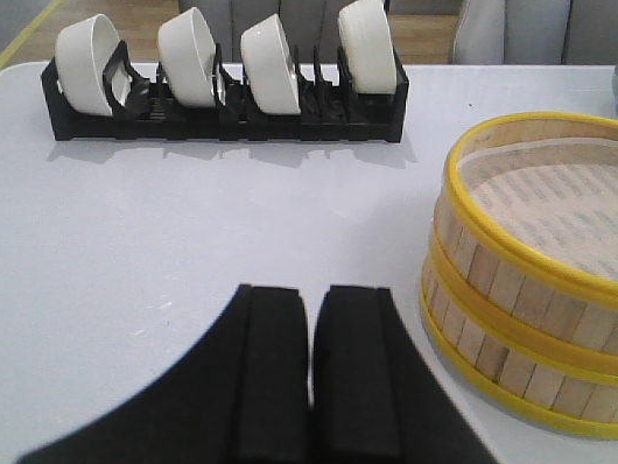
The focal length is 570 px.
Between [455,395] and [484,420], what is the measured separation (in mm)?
25

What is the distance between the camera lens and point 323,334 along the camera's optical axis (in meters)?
0.101

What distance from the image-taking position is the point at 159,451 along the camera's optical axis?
0.226ft

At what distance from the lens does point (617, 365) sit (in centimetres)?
34.7

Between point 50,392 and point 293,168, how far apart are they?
33.6cm

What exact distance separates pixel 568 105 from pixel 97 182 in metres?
0.624

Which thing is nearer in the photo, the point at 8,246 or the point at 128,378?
the point at 128,378

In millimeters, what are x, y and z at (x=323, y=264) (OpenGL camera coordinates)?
(13, -29, -516)

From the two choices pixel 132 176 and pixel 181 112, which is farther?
pixel 181 112

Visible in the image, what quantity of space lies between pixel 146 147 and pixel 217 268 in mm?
225

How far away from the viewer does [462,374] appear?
0.428 metres

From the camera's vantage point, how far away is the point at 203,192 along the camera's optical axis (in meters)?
0.593

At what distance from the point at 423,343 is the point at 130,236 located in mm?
282

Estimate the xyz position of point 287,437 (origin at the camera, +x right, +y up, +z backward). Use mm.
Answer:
(-3, -26, -76)

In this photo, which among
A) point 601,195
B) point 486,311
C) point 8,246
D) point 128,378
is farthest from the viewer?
point 8,246

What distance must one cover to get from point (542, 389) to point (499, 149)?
7.75 inches

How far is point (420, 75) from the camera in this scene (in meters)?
0.847

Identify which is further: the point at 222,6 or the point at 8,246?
the point at 222,6

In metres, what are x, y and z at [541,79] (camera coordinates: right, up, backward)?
(0.350, 0.229, -0.851)

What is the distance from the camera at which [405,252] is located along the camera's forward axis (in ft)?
1.751

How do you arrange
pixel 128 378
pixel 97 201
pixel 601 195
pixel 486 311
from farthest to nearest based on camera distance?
pixel 97 201
pixel 601 195
pixel 128 378
pixel 486 311

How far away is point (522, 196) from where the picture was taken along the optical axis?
44.6cm

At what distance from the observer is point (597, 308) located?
0.327m
